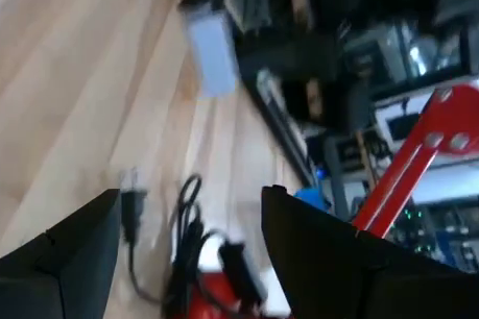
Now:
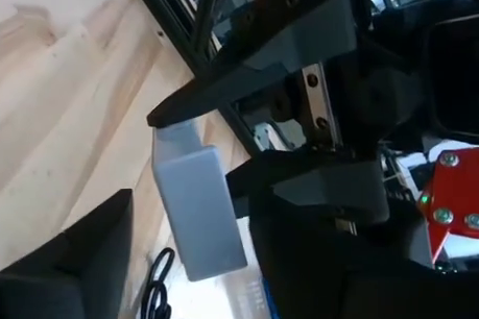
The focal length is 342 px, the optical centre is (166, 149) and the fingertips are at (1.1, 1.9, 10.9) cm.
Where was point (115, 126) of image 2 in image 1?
[145, 64]
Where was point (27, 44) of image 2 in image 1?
out of view
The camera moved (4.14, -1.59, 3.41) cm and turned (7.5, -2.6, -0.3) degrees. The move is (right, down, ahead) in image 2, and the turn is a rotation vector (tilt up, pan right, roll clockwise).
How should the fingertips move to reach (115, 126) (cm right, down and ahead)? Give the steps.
Match in image 1: (145, 64)
Lens distortion: small
Without the rotation = (145, 64) rotated by (-7.5, 2.6, 0.3) degrees = (161, 110)
Shift in x = 161 - 115 = 46 px
Pixels from centre = 161 - 166 = -5 px
Depth = (focal length * move right - pixels from centre * move ahead) / shift = (342 * 4.14 - (-5) * 3.41) / 46 = (1415.88 - (-17.05)) / 46 = 1432.93 / 46 = 31.2 cm
Right of the camera = (x - centre x) * depth / focal length = (115 - 166) * 31.2 / 342 = -4.7 cm
Down from the camera = (y - centre y) * depth / focal length = (126 - 149) * 31.2 / 342 = -2.1 cm
From the fingertips = (right, down, depth) - fingertips = (-4.7, -2.1, 31.2) - (1.1, 1.9, 10.9) = (-5.8, -4.0, 20.3) cm
Is that point where the fingertips would close? no
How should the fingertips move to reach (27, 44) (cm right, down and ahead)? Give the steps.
Match in image 1: out of view, so can't triangulate
Depth by eye ≈ 26.2 cm
Right of the camera ≈ -10.8 cm
Down from the camera ≈ -8.1 cm
From the fingertips = (right, down, depth) - fingertips = (-10.8, -8.1, 26.2) - (1.1, 1.9, 10.9) = (-11.9, -10.0, 15.3) cm
Is that point where the fingertips would close? no
